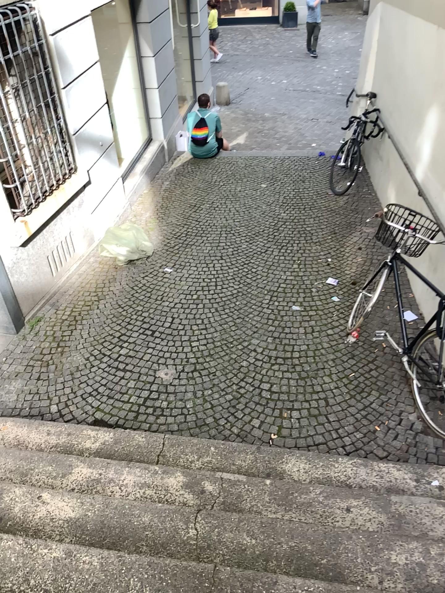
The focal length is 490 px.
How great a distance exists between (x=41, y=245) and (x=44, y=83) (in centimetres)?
132

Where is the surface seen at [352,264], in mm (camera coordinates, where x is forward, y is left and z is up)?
(4789, -1276, 255)

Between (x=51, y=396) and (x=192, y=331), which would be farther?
(x=192, y=331)

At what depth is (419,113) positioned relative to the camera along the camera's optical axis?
4102 millimetres

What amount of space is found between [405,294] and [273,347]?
1.25 meters

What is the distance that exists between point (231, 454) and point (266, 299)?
1.83m

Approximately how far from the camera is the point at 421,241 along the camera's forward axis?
4086 mm

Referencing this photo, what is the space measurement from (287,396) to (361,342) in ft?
2.70

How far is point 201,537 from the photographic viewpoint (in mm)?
2127

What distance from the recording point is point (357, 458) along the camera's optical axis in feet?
9.44

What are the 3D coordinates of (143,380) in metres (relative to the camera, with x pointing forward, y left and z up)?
(3.62, 0.57, -0.66)

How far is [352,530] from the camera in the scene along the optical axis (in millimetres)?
2189

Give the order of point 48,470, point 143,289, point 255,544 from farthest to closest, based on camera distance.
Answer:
point 143,289
point 48,470
point 255,544

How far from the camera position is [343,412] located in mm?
3314

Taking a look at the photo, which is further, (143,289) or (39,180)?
(143,289)

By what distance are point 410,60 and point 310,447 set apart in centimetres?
360

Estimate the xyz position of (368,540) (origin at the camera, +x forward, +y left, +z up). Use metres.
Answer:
(2.13, -0.64, -1.08)

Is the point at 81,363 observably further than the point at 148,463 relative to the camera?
Yes

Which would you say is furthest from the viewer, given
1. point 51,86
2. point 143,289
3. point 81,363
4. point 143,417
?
point 143,289

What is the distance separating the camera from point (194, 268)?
4.87 metres

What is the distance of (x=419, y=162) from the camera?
4.03 metres

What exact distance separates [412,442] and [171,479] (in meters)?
1.54

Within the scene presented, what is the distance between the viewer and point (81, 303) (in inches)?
173
